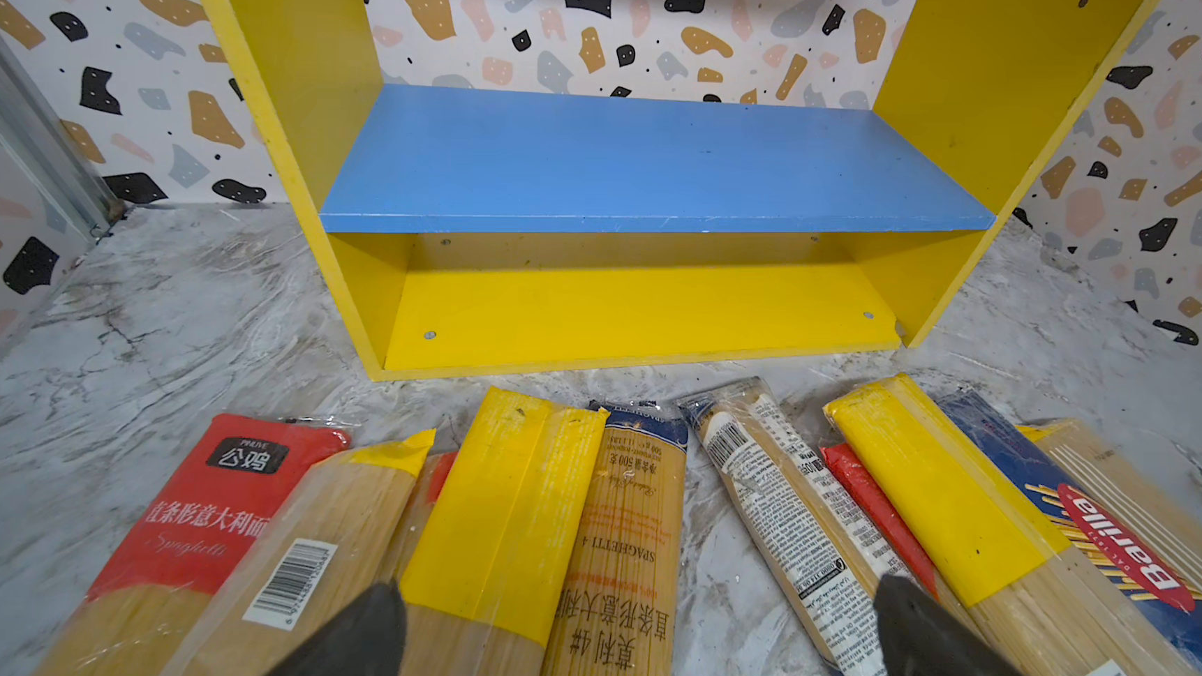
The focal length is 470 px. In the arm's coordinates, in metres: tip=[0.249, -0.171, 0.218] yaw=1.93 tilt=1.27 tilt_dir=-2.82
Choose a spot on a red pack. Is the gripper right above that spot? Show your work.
Red pack: pixel (244, 466)
Where the gripper would land: below the picture
Gap right in the picture ~ -0.222 m
Gap up in the picture ~ 0.129 m
Picture right, in the arm's axes = (cos(yaw), sin(yaw)) = (cos(1.93), sin(1.93)) = (-0.352, 0.936)
Picture up, in the arm's axes = (-sin(yaw), cos(yaw)) = (-0.936, -0.352)
Move = gap right * picture right + gap up * picture up = -0.222 * (-0.352, 0.936) + 0.129 * (-0.936, -0.352) = (-0.043, -0.253) m
Goal = tip + move = (0.249, -0.171) + (-0.043, -0.253) = (0.206, -0.424) m
Distance to move = sqrt((-0.043)**2 + (-0.253)**2) = 0.257 m
Lined up (within 0.02 m)? 0.257 >= 0.02, so no
